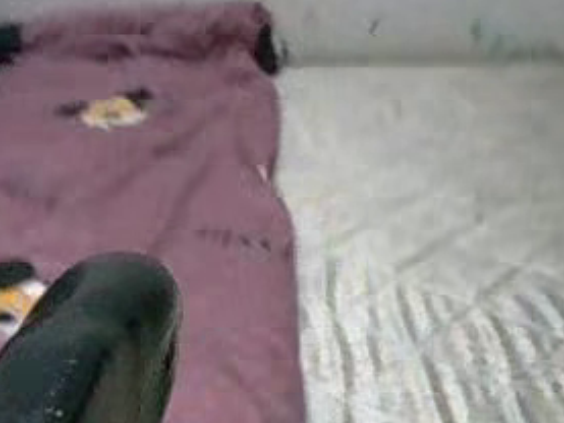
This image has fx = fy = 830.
What's the depth to the point at (194, 265)?
Maybe 80.8 cm.
dist the point at (172, 76) to the point at (510, 393)?
The distance is about 80.1 cm.
Can you tell me whether the point at (428, 356) or the point at (172, 76) is closer to the camera?
It's the point at (428, 356).
How far is the point at (408, 102) from me, looking through this camera?
129.8 cm from the camera.
Estimate the real-world distance between the point at (428, 356) and the point at (145, 25).
About 84.7 cm, straight-line.
